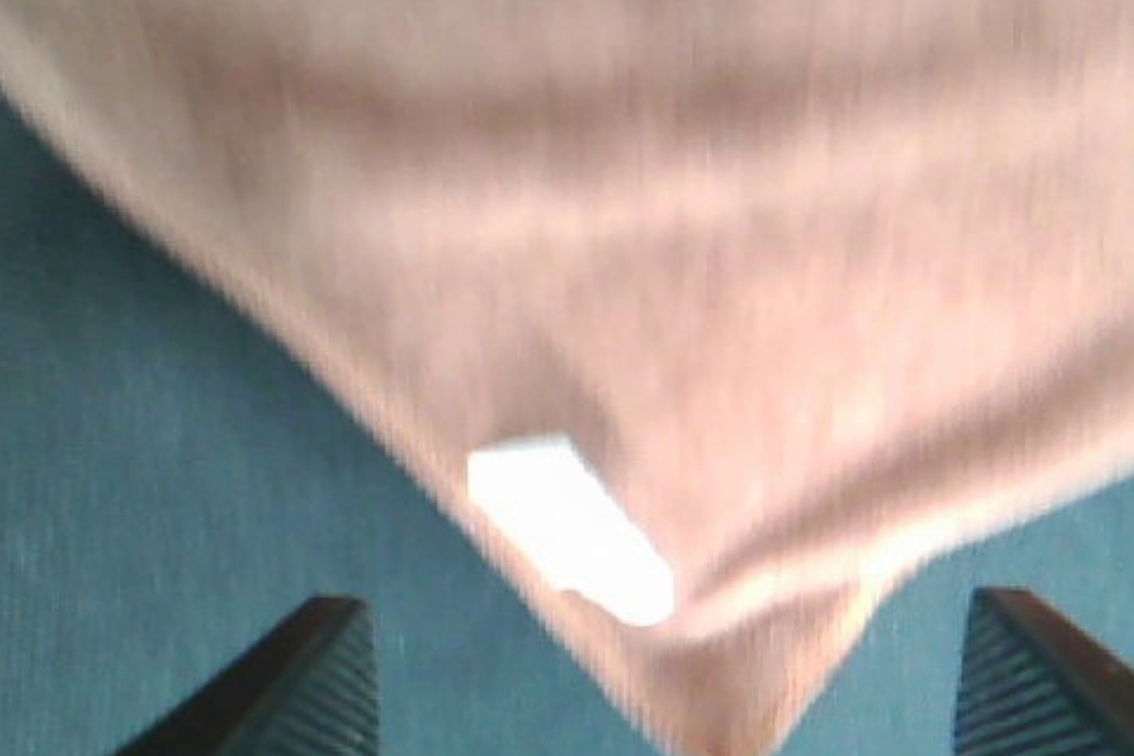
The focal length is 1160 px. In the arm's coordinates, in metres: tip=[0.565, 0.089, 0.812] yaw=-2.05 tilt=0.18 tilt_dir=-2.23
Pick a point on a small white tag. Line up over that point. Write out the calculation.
Small white tag: at (535, 487)
Spot straight below the gripper: (572, 372)
Gap right in the image ≈ -0.006 m
Gap up in the image ≈ -0.021 m
Image right, in the arm's axes = (cos(yaw), sin(yaw)) = (cos(-2.05), sin(-2.05)) = (-0.461, -0.887)
Image up, in the arm's axes = (-sin(yaw), cos(yaw)) = (0.887, -0.461)
Move = gap right × image right + gap up × image up = -0.006 × (-0.461, -0.887) + (-0.021) × (0.887, -0.461) = (-0.016, 0.015) m
Goal = tip + move = (0.565, 0.089) + (-0.016, 0.015) = (0.549, 0.104) m
Distance to move = √((-0.016)² + 0.015²) = 0.022 m
Lined up already (within 0.02 m)? 0.022 ≥ 0.02, so no
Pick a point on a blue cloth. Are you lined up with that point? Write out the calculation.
Blue cloth: at (140, 483)
Spot straight below the gripper: (572, 372)
Gap right in the image ≈ -0.070 m
Gap up in the image ≈ -0.016 m
Image right, in the arm's axes = (cos(yaw), sin(yaw)) = (cos(-2.05), sin(-2.05)) = (-0.461, -0.887)
Image up, in the arm's axes = (-sin(yaw), cos(yaw)) = (0.887, -0.461)
Move = gap right × image right + gap up × image up = -0.070 × (-0.461, -0.887) + (-0.016) × (0.887, -0.461) = (0.018, 0.069) m
Goal = tip + move = (0.565, 0.089) + (0.018, 0.069) = (0.583, 0.158) m
Distance to move = √(0.018² + 0.069²) = 0.071 m
Lined up (within 0.02 m)? 0.071 ≥ 0.02, so no
